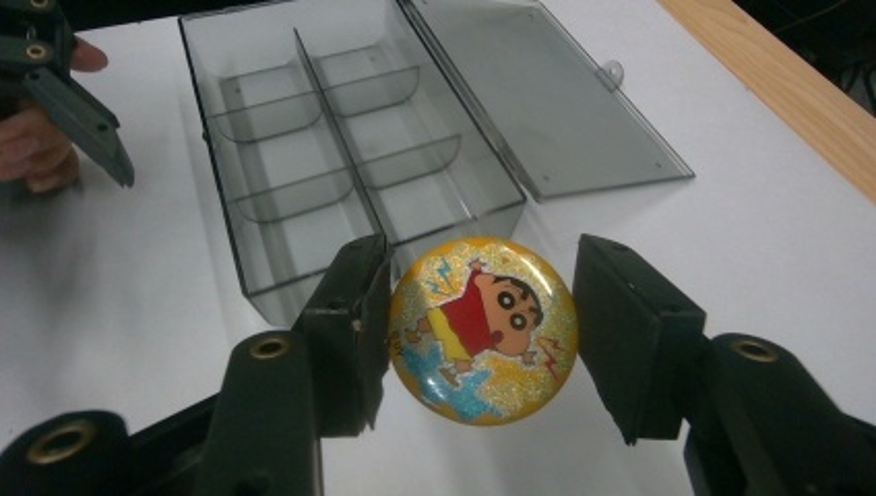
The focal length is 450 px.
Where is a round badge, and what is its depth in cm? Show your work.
Pixel: (482, 308)
Opposite edges: (484, 238), (484, 424)
Size in the image = 424 - 238 = 186 px
Real size ~ 3.6 cm
Distance from the camera = focal length * real size / size in the image = 450 * 3.6 / 186 = 8.7 cm
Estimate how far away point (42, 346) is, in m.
0.199
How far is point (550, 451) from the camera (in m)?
0.189
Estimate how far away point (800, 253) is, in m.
0.246
